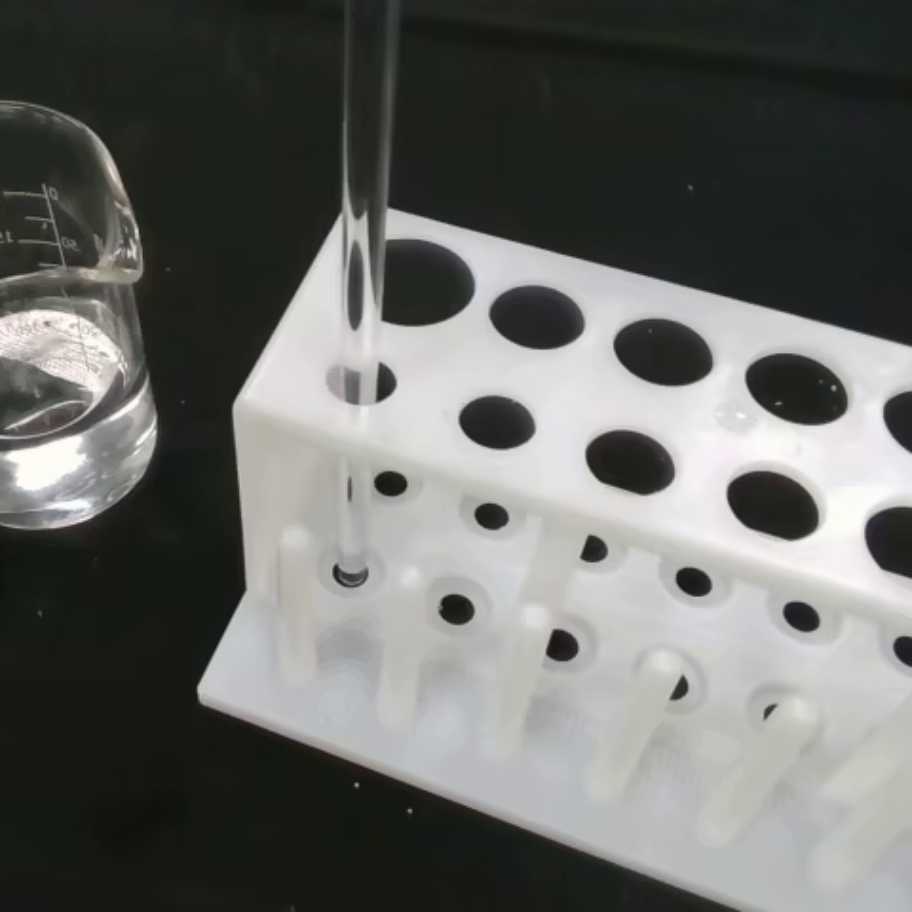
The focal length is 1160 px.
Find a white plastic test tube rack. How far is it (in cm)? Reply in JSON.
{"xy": [627, 635], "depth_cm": 30.7}
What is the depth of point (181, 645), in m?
0.310
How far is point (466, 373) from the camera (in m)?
0.252
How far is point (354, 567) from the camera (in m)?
0.315
